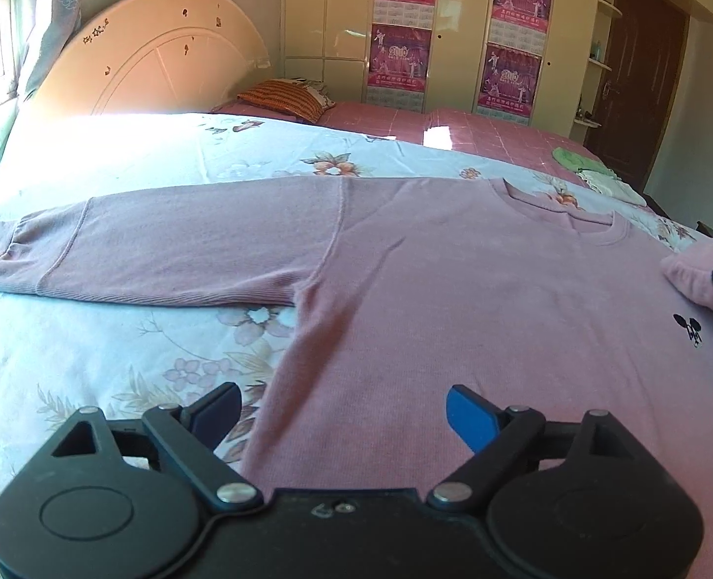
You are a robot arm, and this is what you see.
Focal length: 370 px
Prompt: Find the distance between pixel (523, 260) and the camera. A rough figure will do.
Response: 30 cm

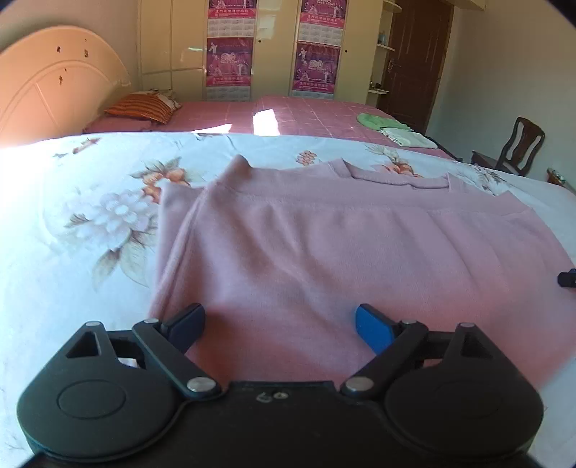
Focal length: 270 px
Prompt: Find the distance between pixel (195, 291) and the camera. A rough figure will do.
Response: 16 cm

